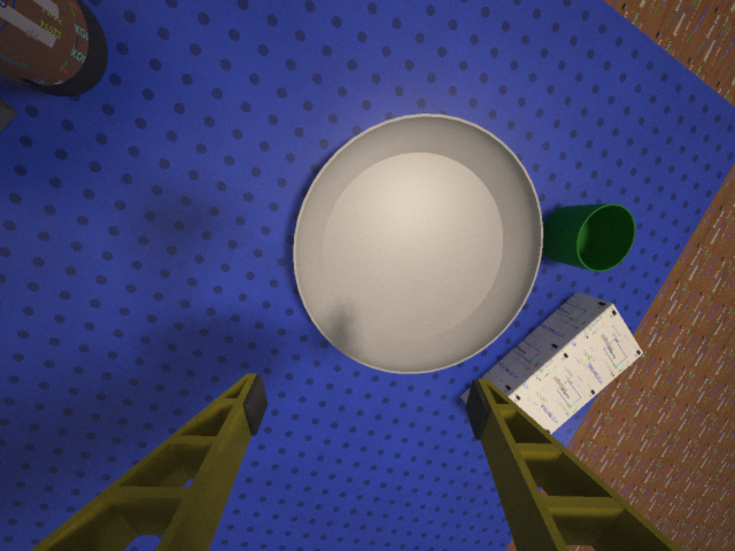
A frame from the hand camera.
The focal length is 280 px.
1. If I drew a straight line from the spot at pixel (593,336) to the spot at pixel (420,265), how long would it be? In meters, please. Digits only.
0.162
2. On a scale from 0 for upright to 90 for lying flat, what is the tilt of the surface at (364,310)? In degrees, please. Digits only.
90
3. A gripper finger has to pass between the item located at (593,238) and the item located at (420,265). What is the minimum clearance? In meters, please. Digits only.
0.018
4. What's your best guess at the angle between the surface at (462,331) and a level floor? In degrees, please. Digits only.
35
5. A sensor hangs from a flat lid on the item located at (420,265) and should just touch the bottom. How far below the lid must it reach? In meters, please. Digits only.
0.021
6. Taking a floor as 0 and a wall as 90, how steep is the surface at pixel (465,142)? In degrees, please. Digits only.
44
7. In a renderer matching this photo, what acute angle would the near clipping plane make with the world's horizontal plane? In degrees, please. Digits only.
17
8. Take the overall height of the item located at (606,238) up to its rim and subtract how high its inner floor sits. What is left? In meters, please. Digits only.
0.033
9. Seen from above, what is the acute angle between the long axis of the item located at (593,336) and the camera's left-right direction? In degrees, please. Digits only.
42
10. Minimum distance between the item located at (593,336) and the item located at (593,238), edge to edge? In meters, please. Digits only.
0.034
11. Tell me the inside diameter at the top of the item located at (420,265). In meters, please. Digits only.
0.191
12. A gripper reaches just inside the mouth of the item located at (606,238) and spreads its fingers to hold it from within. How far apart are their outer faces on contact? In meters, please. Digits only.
0.050
